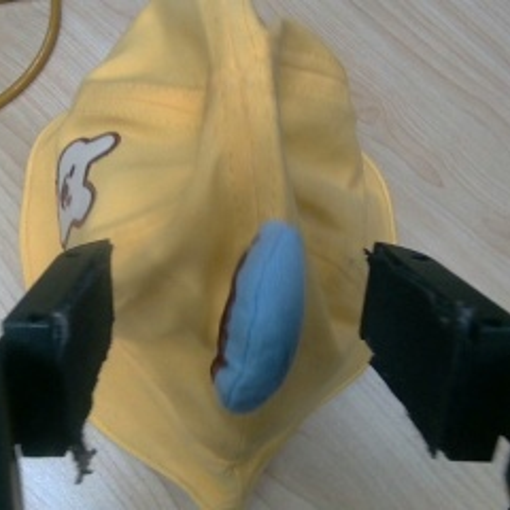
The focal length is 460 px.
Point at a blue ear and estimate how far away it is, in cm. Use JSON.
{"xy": [262, 317], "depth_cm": 10.1}
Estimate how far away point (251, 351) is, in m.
0.095
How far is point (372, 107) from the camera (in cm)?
27.3
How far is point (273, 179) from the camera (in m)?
0.093
